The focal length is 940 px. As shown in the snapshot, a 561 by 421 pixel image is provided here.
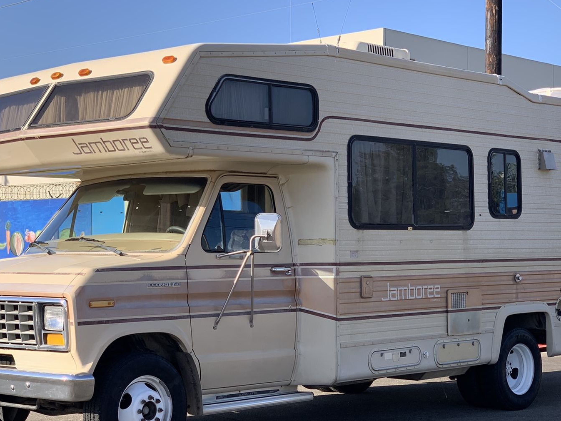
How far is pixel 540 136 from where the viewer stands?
1047cm

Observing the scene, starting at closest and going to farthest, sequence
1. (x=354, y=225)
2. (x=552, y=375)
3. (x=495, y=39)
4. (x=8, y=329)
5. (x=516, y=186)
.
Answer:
1. (x=8, y=329)
2. (x=354, y=225)
3. (x=516, y=186)
4. (x=552, y=375)
5. (x=495, y=39)

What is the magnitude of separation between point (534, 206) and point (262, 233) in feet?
13.5

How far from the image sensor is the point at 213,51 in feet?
24.8

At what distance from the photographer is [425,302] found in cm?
900

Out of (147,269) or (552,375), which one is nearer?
(147,269)

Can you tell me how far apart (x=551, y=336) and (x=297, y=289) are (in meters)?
3.59

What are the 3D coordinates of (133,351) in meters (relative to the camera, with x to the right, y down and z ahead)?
(-1.12, 1.07, 7.14)

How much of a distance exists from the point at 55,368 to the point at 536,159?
5.95 meters

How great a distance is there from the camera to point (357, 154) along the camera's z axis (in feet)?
28.2

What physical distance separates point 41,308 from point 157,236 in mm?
1258

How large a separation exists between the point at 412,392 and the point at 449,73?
4.09 m

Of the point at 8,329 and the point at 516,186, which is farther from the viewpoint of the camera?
the point at 516,186

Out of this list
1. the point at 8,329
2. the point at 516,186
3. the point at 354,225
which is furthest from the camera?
the point at 516,186

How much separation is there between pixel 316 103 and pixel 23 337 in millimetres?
3187

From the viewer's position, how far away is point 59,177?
898cm

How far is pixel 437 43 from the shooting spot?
25.2m

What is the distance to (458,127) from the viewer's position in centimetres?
956

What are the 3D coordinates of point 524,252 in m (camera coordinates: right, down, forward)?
(2.63, 0.46, 10.06)

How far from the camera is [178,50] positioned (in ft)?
24.3

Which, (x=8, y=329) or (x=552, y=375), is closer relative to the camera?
(x=8, y=329)

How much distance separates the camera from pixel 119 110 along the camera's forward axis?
24.3 feet

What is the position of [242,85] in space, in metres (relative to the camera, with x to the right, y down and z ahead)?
(-0.32, -1.03, 7.75)
